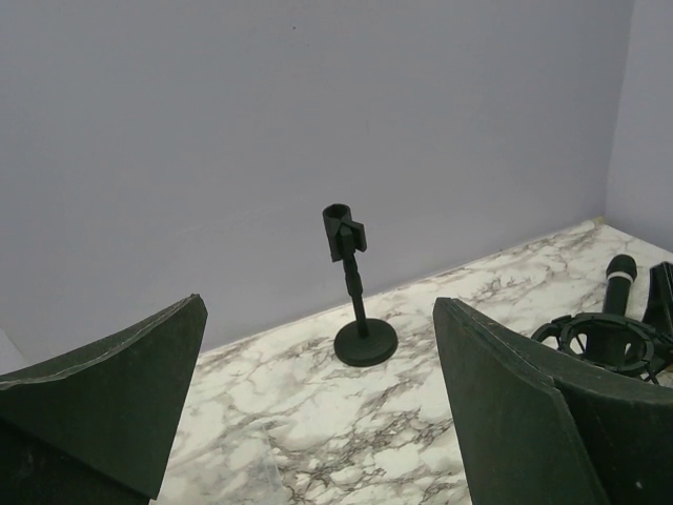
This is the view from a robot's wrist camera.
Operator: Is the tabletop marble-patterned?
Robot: Yes, it is.
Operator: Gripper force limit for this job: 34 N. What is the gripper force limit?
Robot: 34 N
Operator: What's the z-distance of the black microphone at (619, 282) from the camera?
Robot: ~677 mm
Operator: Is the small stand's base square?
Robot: No, it's round.
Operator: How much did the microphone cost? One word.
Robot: Unknown
